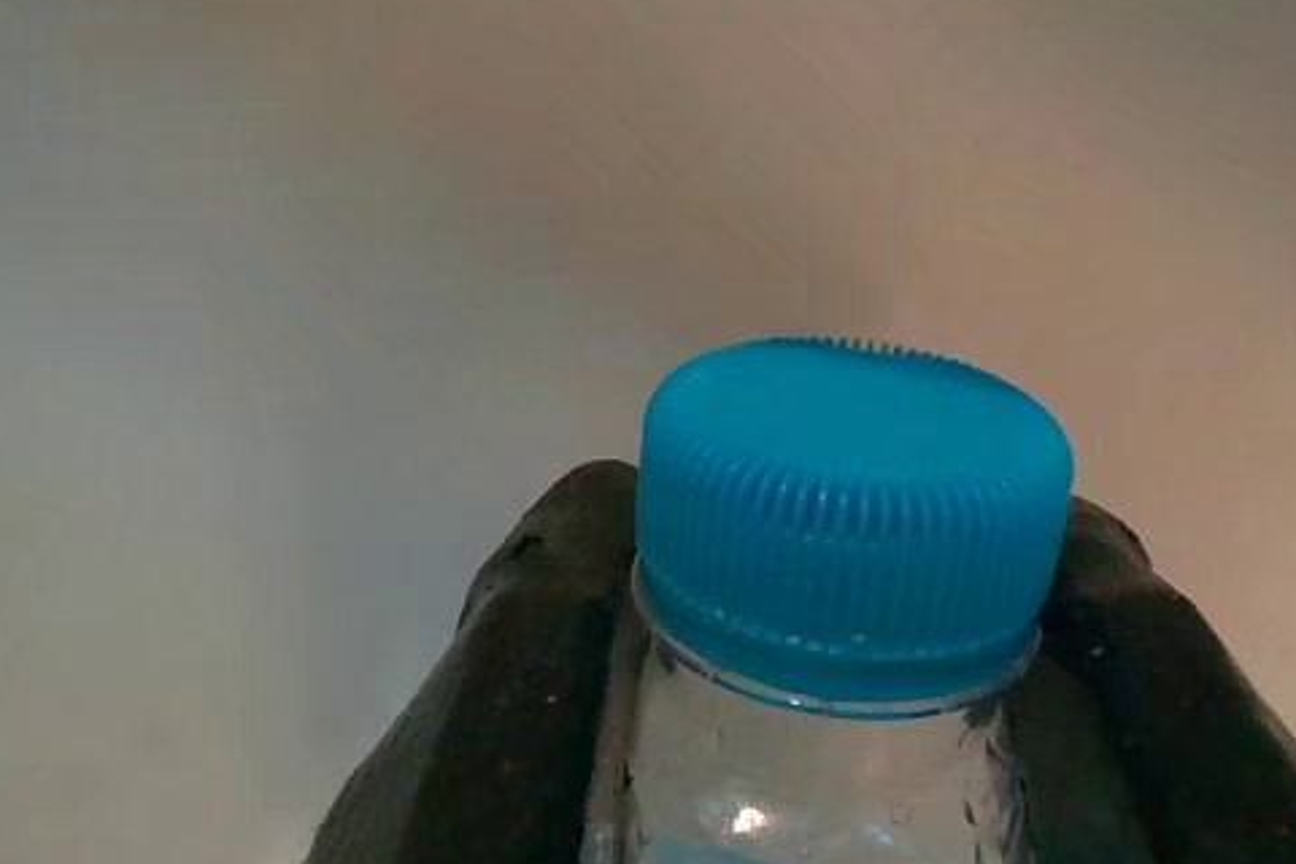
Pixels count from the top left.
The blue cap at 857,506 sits 65 millimetres from the camera.
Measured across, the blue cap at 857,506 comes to 28 millimetres.
